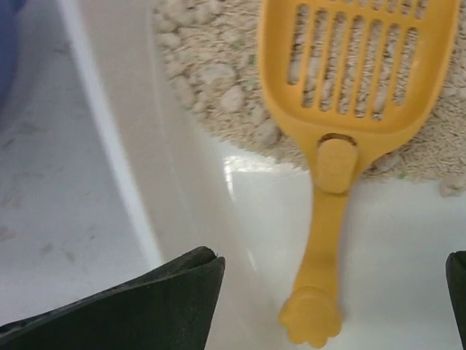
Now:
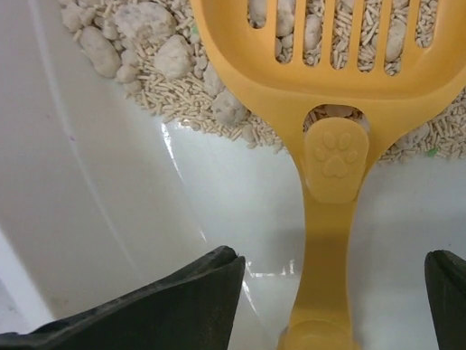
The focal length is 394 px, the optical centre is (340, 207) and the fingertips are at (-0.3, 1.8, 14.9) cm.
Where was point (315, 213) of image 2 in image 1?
[320, 202]
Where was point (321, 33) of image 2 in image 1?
[332, 91]
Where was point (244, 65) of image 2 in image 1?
[282, 104]
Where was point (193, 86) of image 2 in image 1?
[243, 118]
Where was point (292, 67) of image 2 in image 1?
[311, 110]
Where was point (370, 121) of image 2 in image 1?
[360, 146]
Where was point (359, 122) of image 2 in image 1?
[353, 145]
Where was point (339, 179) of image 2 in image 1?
[336, 176]
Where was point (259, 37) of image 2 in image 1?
[292, 90]
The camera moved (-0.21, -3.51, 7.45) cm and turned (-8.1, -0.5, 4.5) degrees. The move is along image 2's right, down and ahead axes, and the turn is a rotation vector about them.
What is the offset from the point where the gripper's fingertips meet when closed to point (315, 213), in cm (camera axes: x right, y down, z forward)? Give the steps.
Match in image 1: (320, 202)
Lens distortion: small
With the camera's turn undone = (320, 202) rotated by (8.1, 0.5, -4.5) degrees = (321, 147)
Shift in y = 147 - 213 = -66 px
Pixels from centre = 147 - 207 = -60 px
Depth = (focal length × move down - pixels from centre × move ahead) / shift = (394 × (-3.51) - (-60) × 7.45) / (-66) = (-1382.94 - (-447)) / (-66) = -935.94 / (-66) = 14.2 cm
Right of the camera = (x - centre x) × depth / focal length = (315 - 340) × 14.2 / 394 = -0.9 cm
Down from the camera = (y - centre y) × depth / focal length = (213 - 207) × 14.2 / 394 = 0.2 cm
Offset = (right, down, depth) - fingertips = (-0.9, 0.2, 14.2) - (-0.3, 1.8, 14.9) = (-0.6, -1.6, -0.7) cm
Between the fingers? maybe
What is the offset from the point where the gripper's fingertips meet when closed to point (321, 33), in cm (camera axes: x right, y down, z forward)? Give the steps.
Match in image 1: (332, 91)
Lens distortion: small
With the camera's turn undone = (332, 91) rotated by (8.1, 0.5, -4.5) degrees = (323, 28)
Shift in y = 28 - 33 = -5 px, too small to triangulate
Estimated depth ≈ 15.9 cm
Right of the camera = (x - centre x) × depth / focal length = (321 - 340) × 15.9 / 394 = -0.8 cm
Down from the camera = (y - centre y) × depth / focal length = (33 - 207) × 15.9 / 394 = -7.0 cm
Offset = (right, down, depth) - fingertips = (-0.8, -7.0, 15.9) - (-0.3, 1.8, 14.9) = (-0.5, -8.8, 1.0) cm
Between the fingers? no
